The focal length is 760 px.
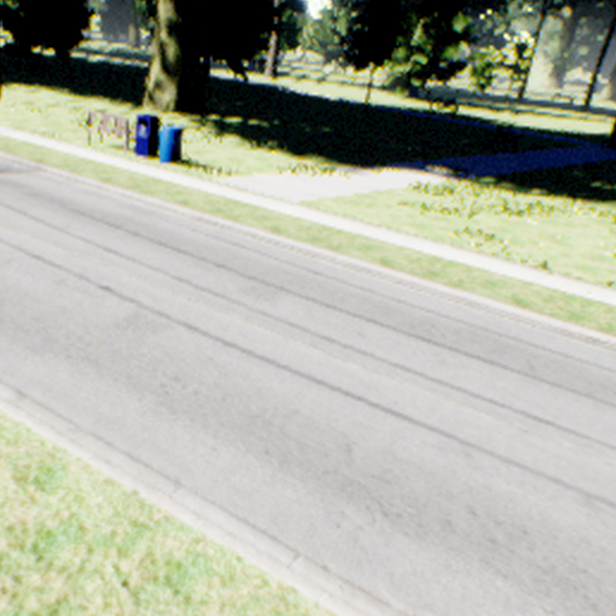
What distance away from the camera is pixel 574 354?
40.1ft

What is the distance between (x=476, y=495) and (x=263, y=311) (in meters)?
5.19

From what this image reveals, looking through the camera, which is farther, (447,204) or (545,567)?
(447,204)

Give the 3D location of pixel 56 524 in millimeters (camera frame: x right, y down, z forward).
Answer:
(-2018, 1725, 5756)

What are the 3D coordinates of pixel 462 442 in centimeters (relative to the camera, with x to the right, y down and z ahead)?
(168, 152, 864)

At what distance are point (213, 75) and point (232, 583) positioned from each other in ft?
235

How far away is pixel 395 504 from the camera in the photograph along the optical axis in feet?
23.5

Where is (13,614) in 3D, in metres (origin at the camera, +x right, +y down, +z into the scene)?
(-1.98, 2.06, 4.72)

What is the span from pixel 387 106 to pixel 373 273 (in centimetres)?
4877

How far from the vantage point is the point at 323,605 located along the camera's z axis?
214 inches

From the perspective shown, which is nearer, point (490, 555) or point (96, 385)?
point (490, 555)

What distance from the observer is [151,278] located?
41.3 ft

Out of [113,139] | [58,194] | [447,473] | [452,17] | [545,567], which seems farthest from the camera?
[452,17]

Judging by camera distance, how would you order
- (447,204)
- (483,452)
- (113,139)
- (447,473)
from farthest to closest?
1. (113,139)
2. (447,204)
3. (483,452)
4. (447,473)

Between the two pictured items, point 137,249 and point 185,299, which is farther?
point 137,249

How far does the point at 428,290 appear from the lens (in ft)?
47.5

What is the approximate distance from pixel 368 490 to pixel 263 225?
34.2 ft

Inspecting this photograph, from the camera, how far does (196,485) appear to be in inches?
271

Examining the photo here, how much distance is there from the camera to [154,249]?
1431 cm

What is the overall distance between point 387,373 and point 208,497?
13.4 feet

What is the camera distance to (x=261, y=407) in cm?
867

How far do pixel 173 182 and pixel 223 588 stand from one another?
16.1 metres

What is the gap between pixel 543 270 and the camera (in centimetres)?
1671
